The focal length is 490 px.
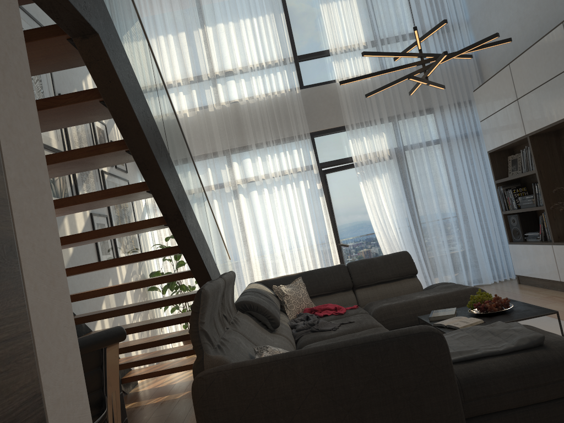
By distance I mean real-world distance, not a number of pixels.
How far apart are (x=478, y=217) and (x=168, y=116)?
485 centimetres

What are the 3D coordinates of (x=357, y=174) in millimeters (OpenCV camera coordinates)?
(1000, -487, 6495)

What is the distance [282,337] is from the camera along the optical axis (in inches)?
129

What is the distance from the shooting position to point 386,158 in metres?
6.46

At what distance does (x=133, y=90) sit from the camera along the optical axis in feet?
7.11

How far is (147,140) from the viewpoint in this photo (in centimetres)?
225

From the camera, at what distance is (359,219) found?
22.5 feet

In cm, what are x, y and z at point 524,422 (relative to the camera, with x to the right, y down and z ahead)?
(102, 89, 206)

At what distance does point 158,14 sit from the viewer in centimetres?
668

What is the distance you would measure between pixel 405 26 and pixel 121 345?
5.35m

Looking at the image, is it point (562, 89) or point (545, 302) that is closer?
point (562, 89)

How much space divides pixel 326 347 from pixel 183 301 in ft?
5.83

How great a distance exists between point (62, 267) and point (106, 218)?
4.38m

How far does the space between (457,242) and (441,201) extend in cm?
58

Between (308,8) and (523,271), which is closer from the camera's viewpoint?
(523,271)

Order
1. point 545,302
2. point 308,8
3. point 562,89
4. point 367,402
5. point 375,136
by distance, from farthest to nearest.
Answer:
point 308,8 > point 375,136 > point 545,302 > point 562,89 > point 367,402

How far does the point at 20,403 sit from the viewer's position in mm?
607

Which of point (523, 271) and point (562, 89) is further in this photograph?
point (523, 271)

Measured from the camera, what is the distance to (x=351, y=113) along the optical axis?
6493 mm

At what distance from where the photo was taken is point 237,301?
3434 mm

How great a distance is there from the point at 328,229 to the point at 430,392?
4.50 metres

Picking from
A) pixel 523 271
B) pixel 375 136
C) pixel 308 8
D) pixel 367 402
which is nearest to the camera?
pixel 367 402

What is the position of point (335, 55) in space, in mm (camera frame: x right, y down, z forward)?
(722, -2093, 6571)
